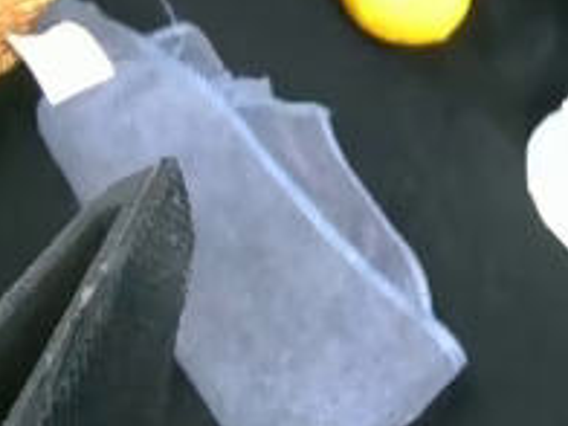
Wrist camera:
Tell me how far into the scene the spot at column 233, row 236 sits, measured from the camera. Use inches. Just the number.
14.0
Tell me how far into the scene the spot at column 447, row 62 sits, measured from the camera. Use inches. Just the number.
17.9
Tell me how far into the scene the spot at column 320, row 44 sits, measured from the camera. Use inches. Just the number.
17.3
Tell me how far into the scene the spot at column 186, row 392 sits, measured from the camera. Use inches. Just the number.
13.5
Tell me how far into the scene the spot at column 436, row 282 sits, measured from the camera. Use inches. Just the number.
15.4
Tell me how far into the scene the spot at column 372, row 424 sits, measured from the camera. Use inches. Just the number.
12.8
